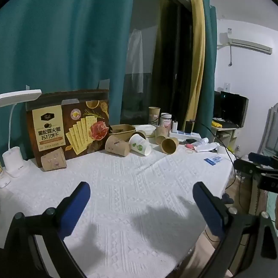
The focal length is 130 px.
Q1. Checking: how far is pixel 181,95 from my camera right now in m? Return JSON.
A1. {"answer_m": 1.232}

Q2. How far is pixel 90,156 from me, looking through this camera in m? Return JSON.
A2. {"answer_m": 0.508}

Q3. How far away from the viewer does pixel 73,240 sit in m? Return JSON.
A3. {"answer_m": 0.181}

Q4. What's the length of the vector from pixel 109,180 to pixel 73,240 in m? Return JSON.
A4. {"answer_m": 0.222}

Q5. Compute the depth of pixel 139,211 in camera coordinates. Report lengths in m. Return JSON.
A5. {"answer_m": 0.281}

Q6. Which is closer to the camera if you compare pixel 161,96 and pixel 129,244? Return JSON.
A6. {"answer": "pixel 129,244"}

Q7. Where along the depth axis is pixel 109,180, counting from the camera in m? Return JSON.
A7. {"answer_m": 0.385}

